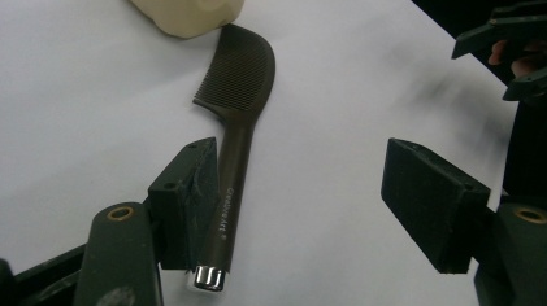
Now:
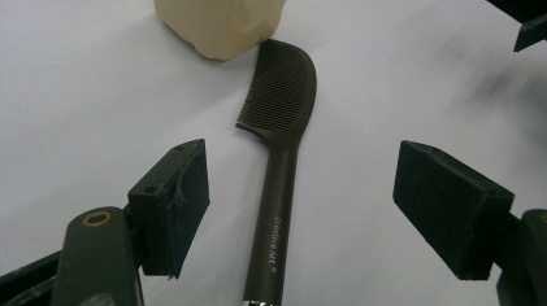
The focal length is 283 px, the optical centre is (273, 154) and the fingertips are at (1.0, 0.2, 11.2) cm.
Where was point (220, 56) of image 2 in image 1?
[180, 33]
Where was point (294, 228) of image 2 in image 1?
[246, 203]
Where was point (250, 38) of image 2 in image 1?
[212, 19]
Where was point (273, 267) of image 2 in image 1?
[223, 235]
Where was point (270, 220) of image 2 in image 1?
[222, 191]
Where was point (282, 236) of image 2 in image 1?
[233, 206]
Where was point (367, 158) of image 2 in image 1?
[319, 144]
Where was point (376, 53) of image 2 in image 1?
[332, 50]
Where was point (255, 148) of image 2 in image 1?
[211, 123]
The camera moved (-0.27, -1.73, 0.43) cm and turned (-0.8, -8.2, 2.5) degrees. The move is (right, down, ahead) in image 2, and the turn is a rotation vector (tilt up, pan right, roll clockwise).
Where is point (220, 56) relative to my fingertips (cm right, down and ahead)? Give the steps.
Match in image 1: (180, 33)
Lens distortion: small
With the camera's turn undone = (180, 33) rotated by (0.8, 8.2, -2.5) degrees = (218, 36)
Parallax in y = 36 - 56 = -20 px
Pixels from centre = 36 - 154 = -118 px
Depth = (focal length * move down - pixels from centre * move ahead) / parallax = (283 * (-1.73) - (-118) * 0.43) / (-20) = (-489.59 - (-50.74)) / (-20) = -438.85 / (-20) = 21.9 cm
Right of the camera = (x - centre x) * depth / focal length = (220 - 273) * 21.9 / 283 = -4.1 cm
Down from the camera = (y - centre y) * depth / focal length = (56 - 154) * 21.9 / 283 = -7.6 cm
From the fingertips = (right, down, depth) - fingertips = (-4.1, -7.6, 21.9) - (1.0, 0.2, 11.2) = (-5.1, -7.8, 10.7) cm
If I closed now, would that point be between the fingertips? no
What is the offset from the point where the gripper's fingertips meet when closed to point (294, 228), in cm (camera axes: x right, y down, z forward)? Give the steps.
Match in image 1: (246, 203)
Lens distortion: small
With the camera's turn undone = (246, 203) rotated by (0.8, 8.2, -2.5) degrees = (289, 199)
Parallax in y = 199 - 228 = -29 px
Pixels from centre = 199 - 154 = 45 px
Depth = (focal length * move down - pixels from centre * move ahead) / parallax = (283 * (-1.73) - 45 * 0.43) / (-29) = (-489.59 - 19.35) / (-29) = -508.94 / (-29) = 17.5 cm
Right of the camera = (x - centre x) * depth / focal length = (294 - 273) * 17.5 / 283 = 1.3 cm
Down from the camera = (y - centre y) * depth / focal length = (228 - 154) * 17.5 / 283 = 4.6 cm
From the fingertips = (right, down, depth) - fingertips = (1.3, 4.6, 17.5) - (1.0, 0.2, 11.2) = (0.3, 4.4, 6.3) cm
If I closed now, would that point be between the fingertips? no
